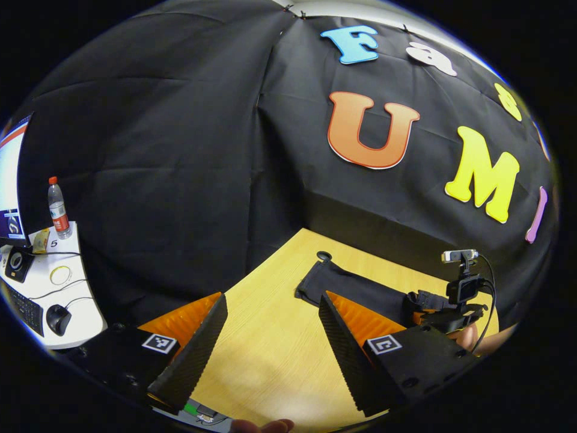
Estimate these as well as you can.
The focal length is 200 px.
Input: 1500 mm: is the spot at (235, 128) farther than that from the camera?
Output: No.
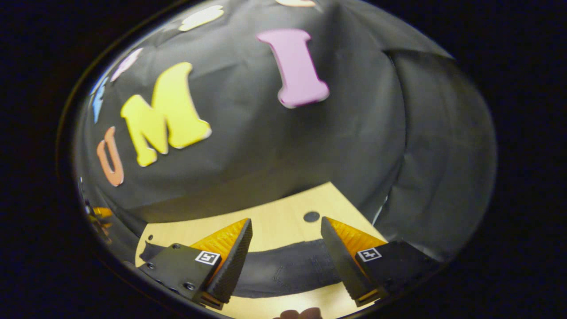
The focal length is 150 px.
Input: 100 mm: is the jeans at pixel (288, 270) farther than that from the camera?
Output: Yes.
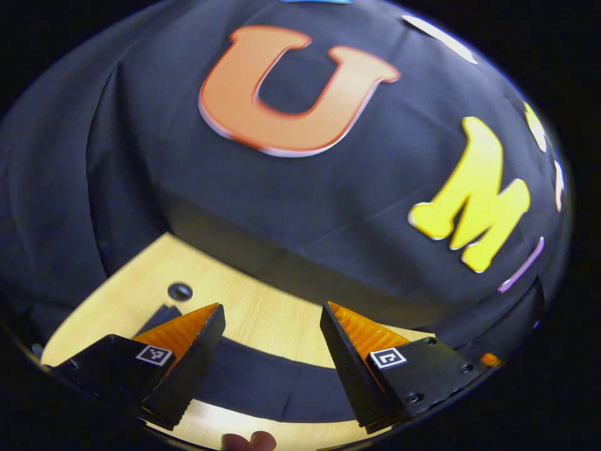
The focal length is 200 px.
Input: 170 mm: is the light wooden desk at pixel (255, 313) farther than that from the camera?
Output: Yes.
